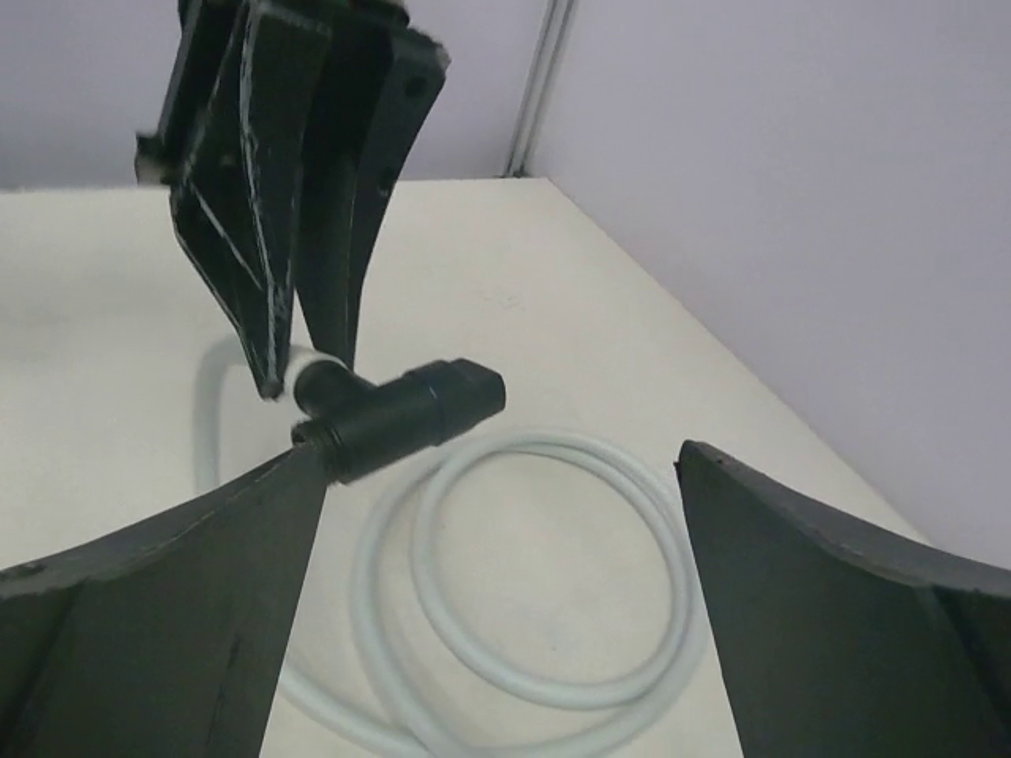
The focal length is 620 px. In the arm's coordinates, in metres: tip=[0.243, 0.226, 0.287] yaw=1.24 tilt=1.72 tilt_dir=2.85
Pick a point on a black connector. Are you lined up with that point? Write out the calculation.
Black connector: at (364, 427)
Going straight down, the gripper lands: below the picture
Error right in the picture ≈ -0.035 m
Error up in the picture ≈ 0.022 m
Picture right, in the arm's axes = (cos(yaw), sin(yaw)) = (cos(1.24), sin(1.24)) = (0.325, 0.946)
Picture up, in the arm's axes = (-sin(yaw), cos(yaw)) = (-0.946, 0.325)
Move = error right · picture right + error up · picture up = -0.035 · (0.325, 0.946) + 0.022 · (-0.946, 0.325) = (-0.032, -0.026) m
Target = tip + move = (0.243, 0.226) + (-0.032, -0.026) = (0.211, 0.200) m
Length of the move = √((-0.032)² + (-0.026)²) = 0.041 m
Lined up (within 0.02 m)? 0.041 ≥ 0.02, so no
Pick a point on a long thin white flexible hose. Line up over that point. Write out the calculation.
Long thin white flexible hose: at (648, 690)
Going straight down, the gripper lands: below the picture
Error right in the picture ≈ 0.163 m
Error up in the picture ≈ 0.067 m
Picture right, in the arm's axes = (cos(yaw), sin(yaw)) = (cos(1.24), sin(1.24)) = (0.325, 0.946)
Picture up, in the arm's axes = (-sin(yaw), cos(yaw)) = (-0.946, 0.325)
Move = error right · picture right + error up · picture up = 0.163 · (0.325, 0.946) + 0.067 · (-0.946, 0.325) = (-0.010, 0.176) m
Target = tip + move = (0.243, 0.226) + (-0.010, 0.176) = (0.233, 0.402) m
Length of the move = √((-0.010)² + 0.176²) = 0.176 m
Lined up to begin with (within 0.02 m)? 0.176 ≥ 0.02, so no
